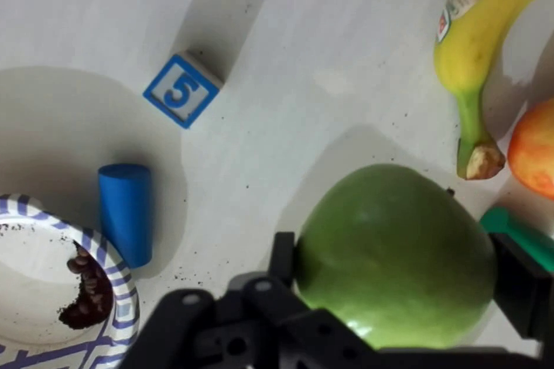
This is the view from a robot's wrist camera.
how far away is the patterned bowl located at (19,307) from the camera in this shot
In this image, the depth of the patterned bowl located at (19,307) is roughly 29.9cm.

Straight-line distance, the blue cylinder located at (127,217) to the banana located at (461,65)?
Measured in 3D, the distance from the blue cylinder located at (127,217) to the banana located at (461,65) is 21.2cm.

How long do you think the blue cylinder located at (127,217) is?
Tip to tip, the blue cylinder located at (127,217) measures about 6.4cm.

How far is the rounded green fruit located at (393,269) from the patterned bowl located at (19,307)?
The estimated distance from the patterned bowl located at (19,307) to the rounded green fruit located at (393,269) is 28.4cm.

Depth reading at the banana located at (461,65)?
The banana located at (461,65) appears at a camera distance of 23.9cm.

